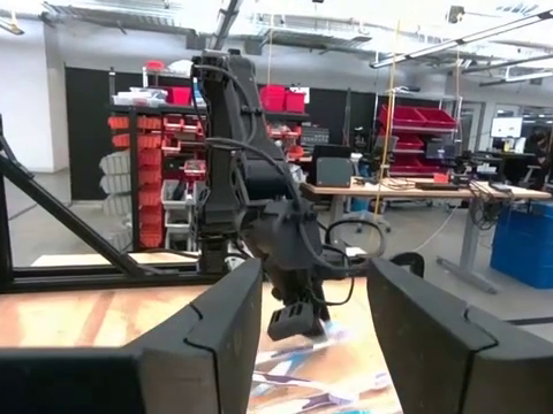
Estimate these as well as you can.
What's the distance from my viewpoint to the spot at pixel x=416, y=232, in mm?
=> 4140
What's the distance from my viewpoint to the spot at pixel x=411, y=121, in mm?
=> 5087
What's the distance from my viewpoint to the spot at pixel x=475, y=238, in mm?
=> 3001
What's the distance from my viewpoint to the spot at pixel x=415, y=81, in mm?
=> 5428
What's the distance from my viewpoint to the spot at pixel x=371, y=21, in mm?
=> 4685
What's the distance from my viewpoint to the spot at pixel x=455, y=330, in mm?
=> 63
